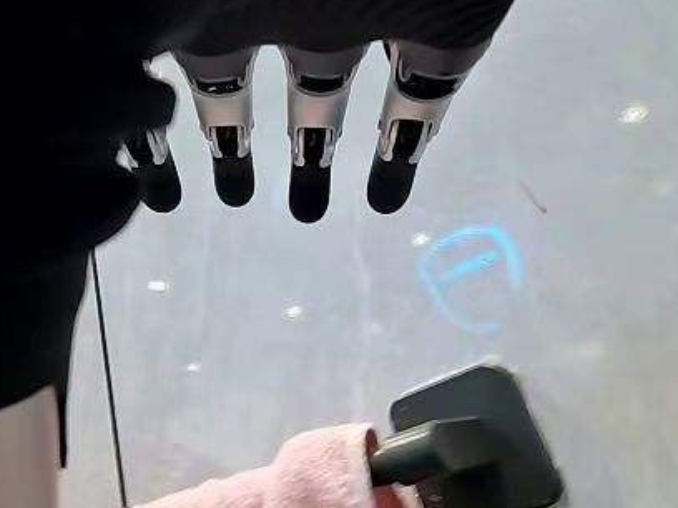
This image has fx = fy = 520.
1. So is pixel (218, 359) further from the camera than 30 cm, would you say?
yep
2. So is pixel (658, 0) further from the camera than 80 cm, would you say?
nope
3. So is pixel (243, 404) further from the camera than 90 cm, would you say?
nope
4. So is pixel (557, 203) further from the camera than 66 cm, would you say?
nope
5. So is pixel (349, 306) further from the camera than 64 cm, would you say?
nope
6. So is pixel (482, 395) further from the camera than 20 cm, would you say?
yep
